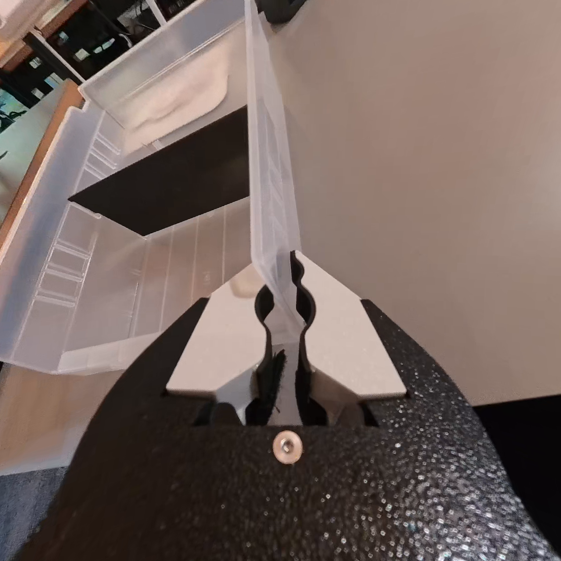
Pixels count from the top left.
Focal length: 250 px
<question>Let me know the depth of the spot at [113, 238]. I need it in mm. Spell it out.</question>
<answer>Two hundred fifty-six millimetres.</answer>
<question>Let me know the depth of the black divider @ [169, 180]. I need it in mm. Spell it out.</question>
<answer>Two hundred fifteen millimetres.</answer>
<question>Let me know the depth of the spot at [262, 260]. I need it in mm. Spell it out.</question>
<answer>Ninety-eight millimetres.</answer>
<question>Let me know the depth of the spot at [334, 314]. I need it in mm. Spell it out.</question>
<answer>Eighty-eight millimetres.</answer>
